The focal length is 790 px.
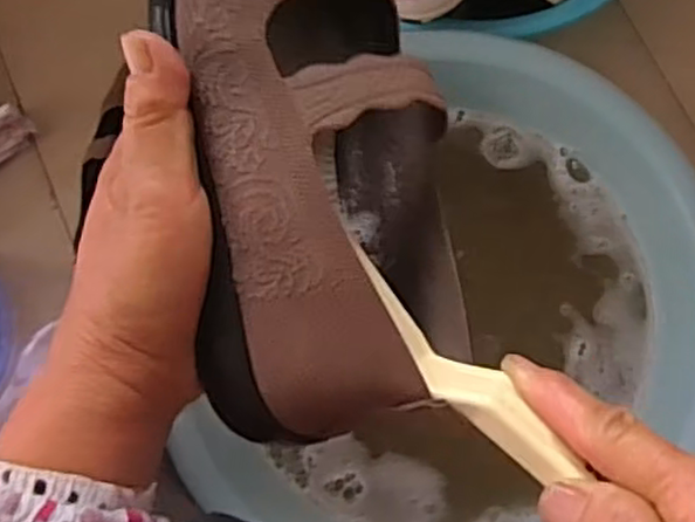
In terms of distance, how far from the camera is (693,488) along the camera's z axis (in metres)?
0.232

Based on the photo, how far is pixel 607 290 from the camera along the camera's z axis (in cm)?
67.7

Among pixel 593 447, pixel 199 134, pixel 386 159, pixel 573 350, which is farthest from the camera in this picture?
pixel 573 350

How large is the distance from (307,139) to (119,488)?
13.2 centimetres

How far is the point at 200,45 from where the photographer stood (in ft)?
0.913

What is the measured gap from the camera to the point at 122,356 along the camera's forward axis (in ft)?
0.916

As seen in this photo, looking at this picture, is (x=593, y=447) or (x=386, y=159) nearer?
(x=593, y=447)

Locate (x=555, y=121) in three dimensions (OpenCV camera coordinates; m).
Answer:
(0.195, -0.131, 0.713)

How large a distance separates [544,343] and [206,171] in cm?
44.8

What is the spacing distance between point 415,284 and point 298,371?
2.36 inches

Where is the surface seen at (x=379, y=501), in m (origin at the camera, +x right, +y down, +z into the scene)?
(0.029, 0.197, 0.676)

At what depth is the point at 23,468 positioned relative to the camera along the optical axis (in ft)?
0.884

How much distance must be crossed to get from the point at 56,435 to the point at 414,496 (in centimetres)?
45.8

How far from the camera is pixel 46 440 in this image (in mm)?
273

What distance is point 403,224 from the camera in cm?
31.9

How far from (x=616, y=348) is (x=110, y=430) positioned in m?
0.495

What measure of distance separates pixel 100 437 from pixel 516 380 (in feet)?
0.460

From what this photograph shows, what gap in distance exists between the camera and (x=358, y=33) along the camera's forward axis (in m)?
0.339

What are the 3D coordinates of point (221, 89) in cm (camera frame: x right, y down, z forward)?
(-4.3, -6.0, 27.8)

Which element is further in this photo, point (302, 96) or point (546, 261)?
point (546, 261)

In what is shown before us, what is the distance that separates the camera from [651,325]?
67.0 cm

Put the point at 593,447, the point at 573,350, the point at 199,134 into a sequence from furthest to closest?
the point at 573,350 > the point at 199,134 > the point at 593,447
